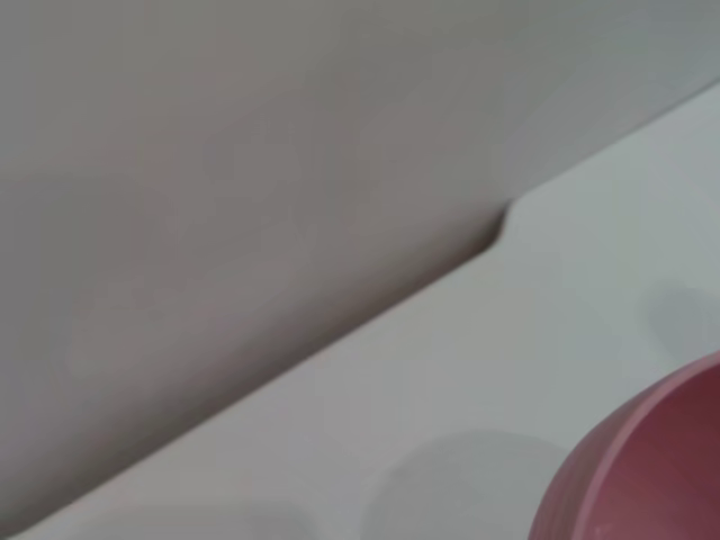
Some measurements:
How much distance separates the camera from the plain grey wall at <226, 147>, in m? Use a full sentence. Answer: In this image, the depth of the plain grey wall at <226, 147> is roughly 0.27 m.
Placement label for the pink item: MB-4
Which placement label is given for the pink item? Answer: The placement label for the pink item is MB-4.
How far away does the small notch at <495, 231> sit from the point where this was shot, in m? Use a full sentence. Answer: Looking through the camera, the small notch at <495, 231> is about 0.48 m away.
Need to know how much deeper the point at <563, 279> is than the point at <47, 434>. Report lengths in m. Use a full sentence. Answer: Along the optical axis, the point at <563, 279> is offset behind the point at <47, 434> by 0.11 m.
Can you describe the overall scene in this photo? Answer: A plain grey panel fills the upper left and meets a pale, whitish surface along a slanting edge with a small step in it. A rounded, open pink item is partly visible in the lower right corner, and soft shadows fall on the pale surface.
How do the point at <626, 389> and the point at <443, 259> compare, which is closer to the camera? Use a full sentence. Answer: Depth-wise, of the point at <626, 389> and the point at <443, 259>, the nearer is the point at <626, 389>.
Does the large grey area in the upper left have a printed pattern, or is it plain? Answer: It is plain, with only soft changes in shading.
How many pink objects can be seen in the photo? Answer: There is one pink object in the photo.
